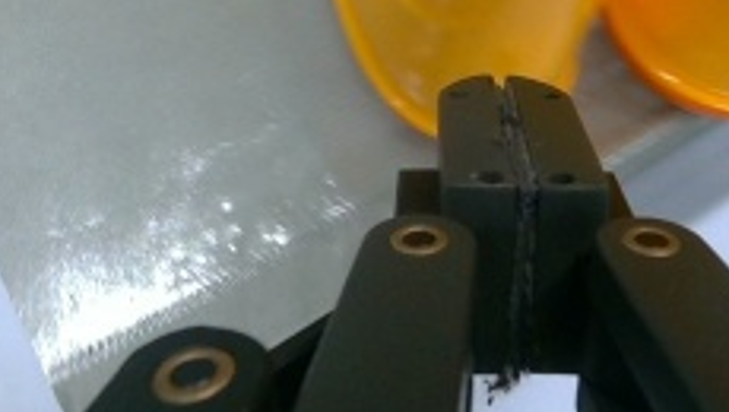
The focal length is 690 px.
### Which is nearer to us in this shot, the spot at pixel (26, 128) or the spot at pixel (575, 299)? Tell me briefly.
It looks like the spot at pixel (575, 299) is nearer.

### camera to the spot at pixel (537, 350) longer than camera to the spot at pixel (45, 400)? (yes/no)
no

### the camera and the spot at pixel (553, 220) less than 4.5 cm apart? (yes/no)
no

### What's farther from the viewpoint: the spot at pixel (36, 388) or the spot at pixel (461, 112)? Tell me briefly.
The spot at pixel (36, 388), it's more distant.

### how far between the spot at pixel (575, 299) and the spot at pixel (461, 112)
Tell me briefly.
Close to 3.5 cm.

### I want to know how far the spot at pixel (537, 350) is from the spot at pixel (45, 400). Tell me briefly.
They're about 31.2 cm apart.

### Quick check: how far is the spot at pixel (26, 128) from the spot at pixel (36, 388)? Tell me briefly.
Roughly 19.0 cm.

